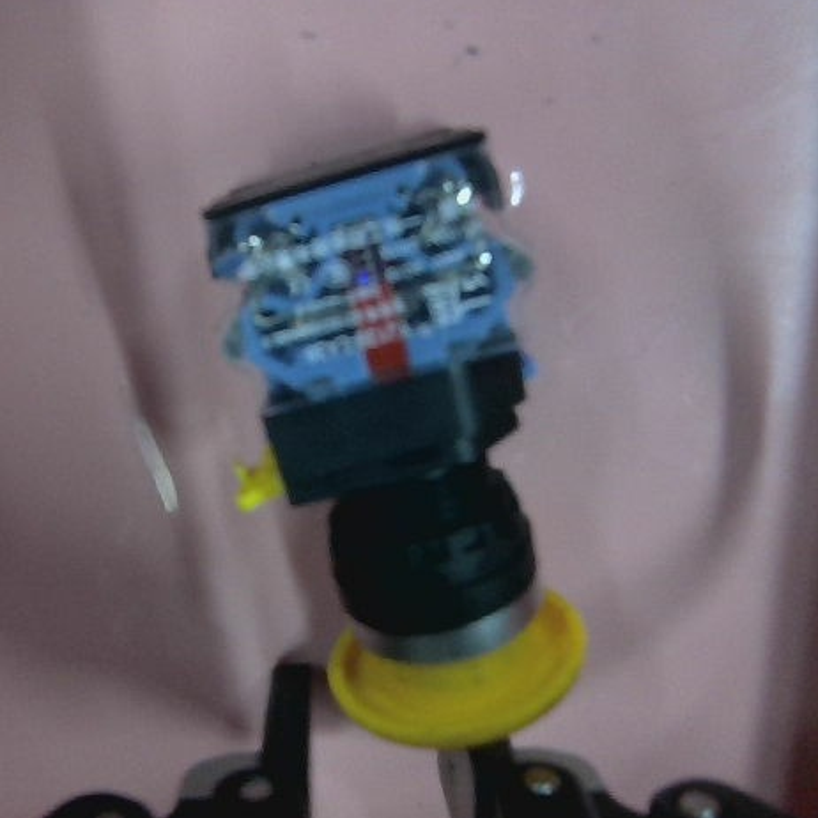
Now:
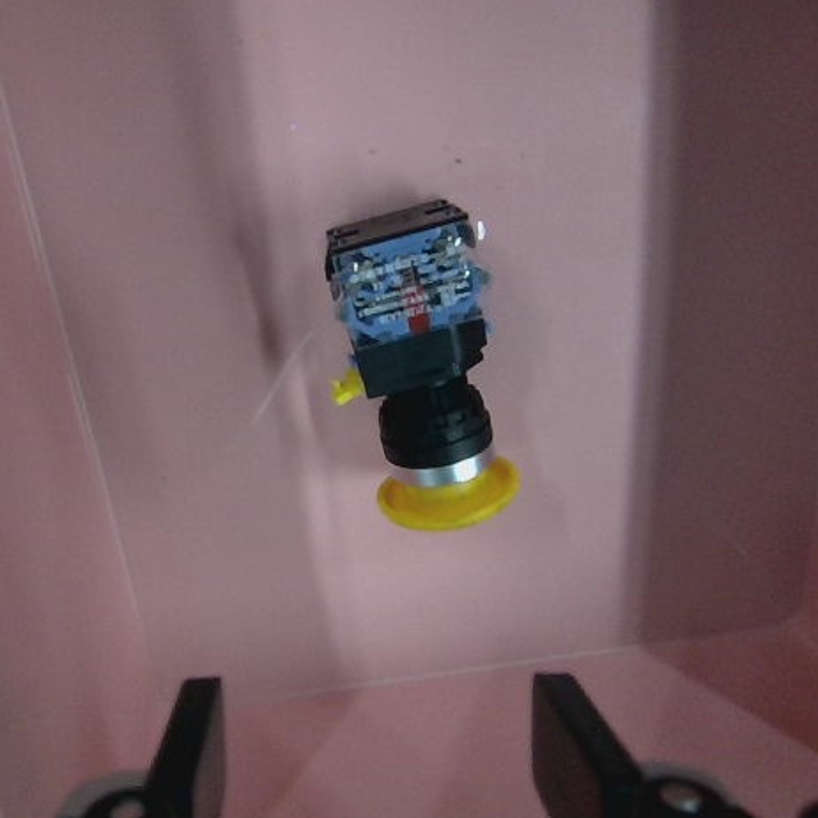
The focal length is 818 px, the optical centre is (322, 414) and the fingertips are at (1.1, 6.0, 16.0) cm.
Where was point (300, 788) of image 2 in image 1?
out of view
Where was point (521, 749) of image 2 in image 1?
out of view
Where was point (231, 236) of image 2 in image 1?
[61, 202]
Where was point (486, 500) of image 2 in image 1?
[523, 683]
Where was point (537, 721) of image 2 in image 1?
out of view
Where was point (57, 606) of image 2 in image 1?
out of view
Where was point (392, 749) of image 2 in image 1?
out of view
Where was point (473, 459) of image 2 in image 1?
[498, 615]
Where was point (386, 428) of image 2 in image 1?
[338, 557]
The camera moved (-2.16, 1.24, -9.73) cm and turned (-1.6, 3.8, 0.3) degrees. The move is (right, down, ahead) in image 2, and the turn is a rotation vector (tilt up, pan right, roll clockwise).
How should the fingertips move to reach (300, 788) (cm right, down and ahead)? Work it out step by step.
Same point in image 1: out of view, so can't triangulate
Depth by eye: about 24.9 cm
Right of the camera = (x - centre x) * depth / focal length = (300 - 322) * 24.9 / 818 = -0.7 cm
Down from the camera = (y - centre y) * depth / focal length = (788 - 414) * 24.9 / 818 = 11.4 cm
From the fingertips = (right, down, depth) - fingertips = (-0.7, 11.4, 24.9) - (1.1, 6.0, 16.0) = (-1.8, 5.4, 8.9) cm
Is that point where the fingertips would close? no
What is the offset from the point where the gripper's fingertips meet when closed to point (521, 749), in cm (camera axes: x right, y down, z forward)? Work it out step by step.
Same point in image 1: out of view, so can't triangulate
Depth by eye: about 25.2 cm
Right of the camera = (x - centre x) * depth / focal length = (521 - 322) * 25.2 / 818 = 6.1 cm
Down from the camera = (y - centre y) * depth / focal length = (749 - 414) * 25.2 / 818 = 10.3 cm
From the fingertips = (right, down, depth) - fingertips = (6.1, 10.3, 25.2) - (1.1, 6.0, 16.0) = (5.0, 4.3, 9.2) cm
Is that point where the fingertips would close? no
